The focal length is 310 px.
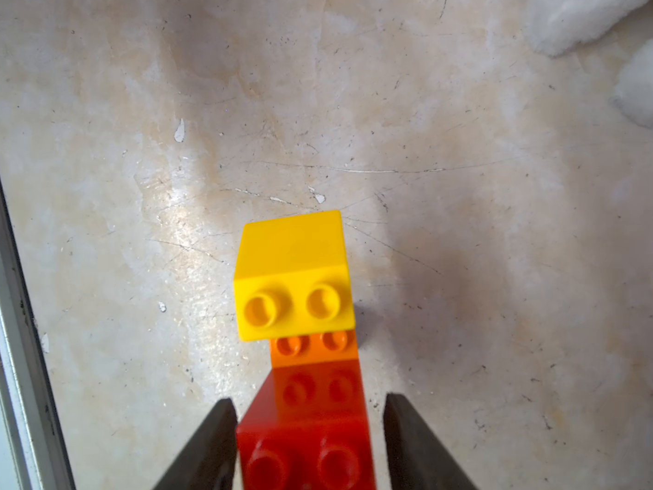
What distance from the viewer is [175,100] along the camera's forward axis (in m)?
0.235

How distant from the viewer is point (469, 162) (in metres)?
0.225

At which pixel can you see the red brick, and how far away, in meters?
(307,468), 0.069 meters

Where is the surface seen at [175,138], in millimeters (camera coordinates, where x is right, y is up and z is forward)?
(-118, 77, 234)

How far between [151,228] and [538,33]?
300 millimetres

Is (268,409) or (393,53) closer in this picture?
(268,409)

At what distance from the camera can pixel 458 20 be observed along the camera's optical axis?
228 millimetres

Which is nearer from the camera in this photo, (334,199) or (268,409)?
(268,409)

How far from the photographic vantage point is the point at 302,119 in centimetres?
23.0

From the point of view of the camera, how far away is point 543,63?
8.86 inches

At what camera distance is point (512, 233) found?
0.223 meters

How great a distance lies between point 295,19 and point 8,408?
1.195 feet

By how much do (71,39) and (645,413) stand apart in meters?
0.492

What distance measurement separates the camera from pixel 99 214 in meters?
0.235

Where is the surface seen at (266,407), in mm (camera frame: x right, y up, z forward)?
(-15, -37, 76)

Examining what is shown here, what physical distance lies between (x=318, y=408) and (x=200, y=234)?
189 mm

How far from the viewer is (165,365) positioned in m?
0.229

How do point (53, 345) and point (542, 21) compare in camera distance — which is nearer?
point (542, 21)
